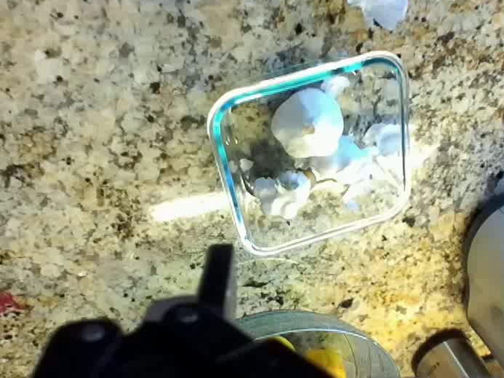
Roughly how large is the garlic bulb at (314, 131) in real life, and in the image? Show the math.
Real size ≈ 6.1 cm
Edge pixels: (289, 98), (332, 153)
Size in the image = √((332 - 289)² + (153 - 98)²) = 70 px
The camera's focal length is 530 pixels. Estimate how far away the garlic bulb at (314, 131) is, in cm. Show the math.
Distance = focal length · real size / size in the image = 530 · 6.1 / 70 = 46.2 cm
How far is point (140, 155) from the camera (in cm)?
47.0
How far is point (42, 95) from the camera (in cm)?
41.8
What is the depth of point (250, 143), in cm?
49.1
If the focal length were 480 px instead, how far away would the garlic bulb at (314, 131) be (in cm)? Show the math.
Distance = focal length · real size / size in the image = 480 · 6.1 / 70 = 41.8 cm
